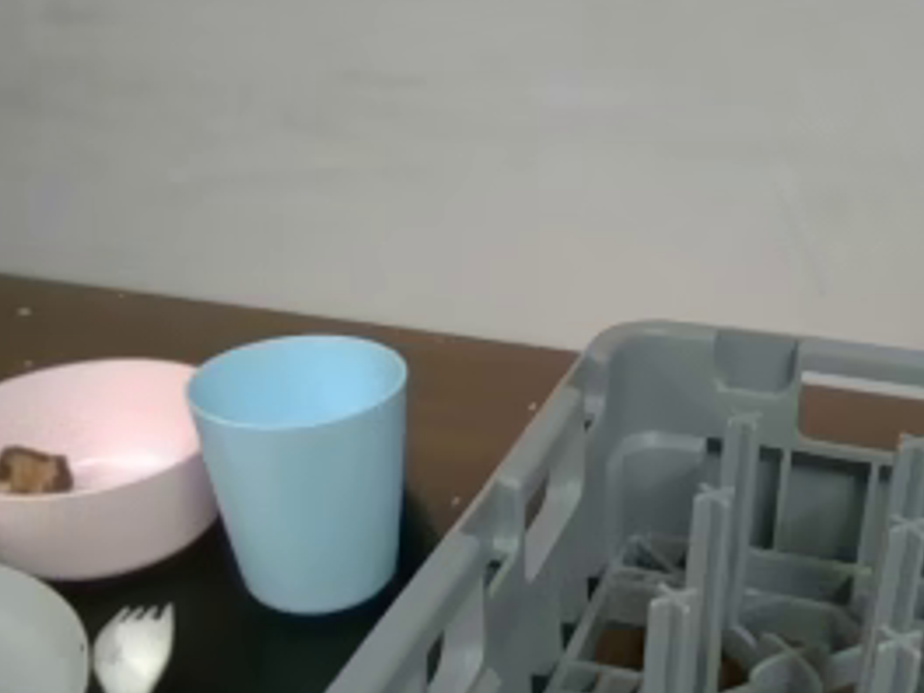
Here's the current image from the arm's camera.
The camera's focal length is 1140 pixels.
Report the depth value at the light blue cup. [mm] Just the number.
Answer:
436
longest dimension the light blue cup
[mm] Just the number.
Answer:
103
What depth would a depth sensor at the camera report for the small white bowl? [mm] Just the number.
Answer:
496
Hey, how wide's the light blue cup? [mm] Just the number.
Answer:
65
